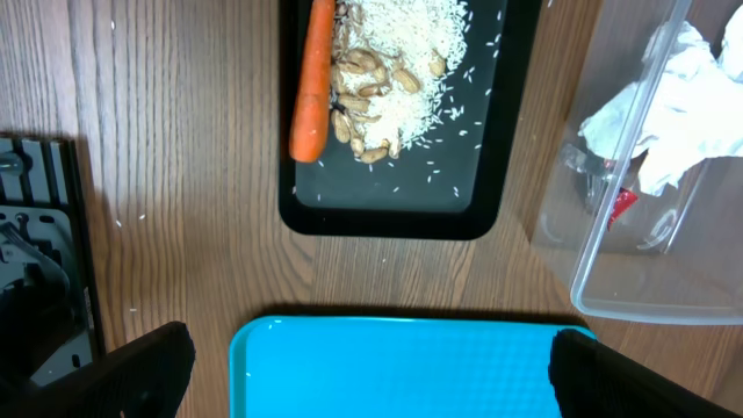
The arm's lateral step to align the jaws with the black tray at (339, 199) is 31 mm to the left.
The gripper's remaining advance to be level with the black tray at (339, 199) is 248 mm.
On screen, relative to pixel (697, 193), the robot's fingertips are lower.
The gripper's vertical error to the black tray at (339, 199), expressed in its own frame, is 73 mm down.
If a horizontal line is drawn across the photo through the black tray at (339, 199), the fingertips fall below it.
